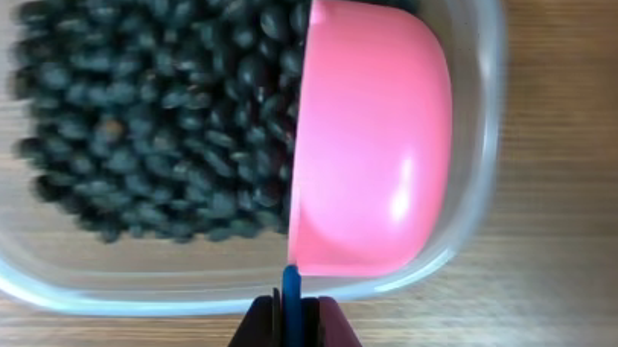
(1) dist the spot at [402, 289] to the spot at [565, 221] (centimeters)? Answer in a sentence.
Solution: It comes to 8.8cm.
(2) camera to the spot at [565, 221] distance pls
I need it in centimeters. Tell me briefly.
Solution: Depth: 24.9cm.
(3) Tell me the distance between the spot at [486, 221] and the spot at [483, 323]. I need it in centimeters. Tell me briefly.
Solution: Approximately 5.6cm.
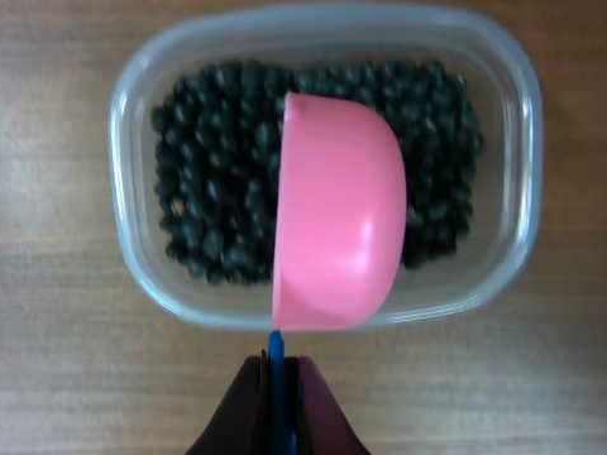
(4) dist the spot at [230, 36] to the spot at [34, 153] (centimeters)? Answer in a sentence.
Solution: It comes to 14.1cm.
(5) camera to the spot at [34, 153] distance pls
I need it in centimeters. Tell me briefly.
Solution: Depth: 21.5cm.
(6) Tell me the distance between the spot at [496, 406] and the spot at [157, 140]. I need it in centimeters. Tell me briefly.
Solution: Approximately 24.5cm.
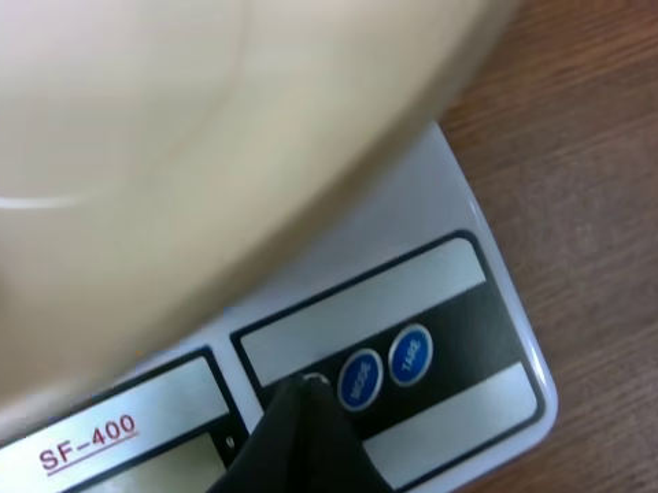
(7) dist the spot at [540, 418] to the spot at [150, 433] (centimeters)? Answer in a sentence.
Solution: It comes to 10.1cm.
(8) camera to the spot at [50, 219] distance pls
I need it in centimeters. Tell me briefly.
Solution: Depth: 10.7cm.
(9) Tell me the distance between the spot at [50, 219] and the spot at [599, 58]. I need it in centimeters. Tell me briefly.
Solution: Approximately 18.3cm.
